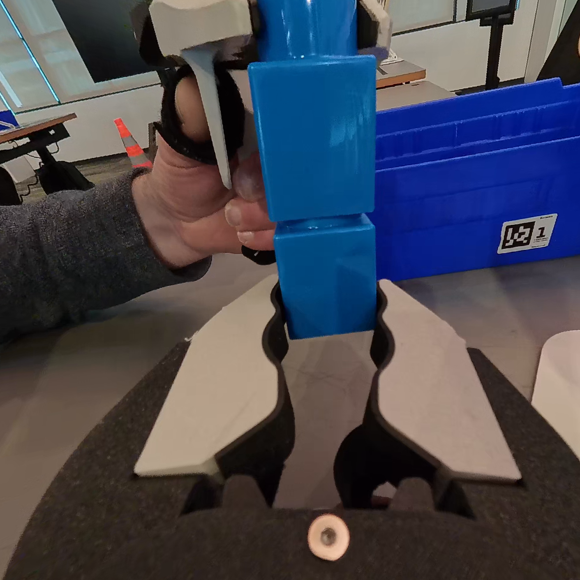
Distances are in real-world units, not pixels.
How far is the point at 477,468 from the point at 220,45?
4.74 inches

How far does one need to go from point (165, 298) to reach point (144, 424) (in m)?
0.306

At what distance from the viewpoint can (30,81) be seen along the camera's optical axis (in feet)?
15.873

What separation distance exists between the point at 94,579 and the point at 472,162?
0.256m

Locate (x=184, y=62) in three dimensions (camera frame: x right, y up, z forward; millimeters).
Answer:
(-37, 82, 131)

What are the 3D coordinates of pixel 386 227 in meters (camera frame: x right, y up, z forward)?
(0.077, 0.048, 0.253)

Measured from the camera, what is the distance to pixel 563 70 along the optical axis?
3.129 feet

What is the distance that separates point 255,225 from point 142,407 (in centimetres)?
13.1

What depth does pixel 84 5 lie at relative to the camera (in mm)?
3169

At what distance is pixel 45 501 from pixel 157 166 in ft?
0.623

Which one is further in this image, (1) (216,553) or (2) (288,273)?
(2) (288,273)

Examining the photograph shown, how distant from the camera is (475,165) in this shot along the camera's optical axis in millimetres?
214

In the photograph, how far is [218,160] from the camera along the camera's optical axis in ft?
0.437

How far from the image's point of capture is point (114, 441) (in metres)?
0.068

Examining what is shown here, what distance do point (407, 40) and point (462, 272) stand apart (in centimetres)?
500.8

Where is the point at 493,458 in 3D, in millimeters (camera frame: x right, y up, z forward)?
(40, -33, 58)

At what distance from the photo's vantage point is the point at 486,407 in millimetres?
68

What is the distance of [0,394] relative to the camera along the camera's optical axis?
0.965 ft

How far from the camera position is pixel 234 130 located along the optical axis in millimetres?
140
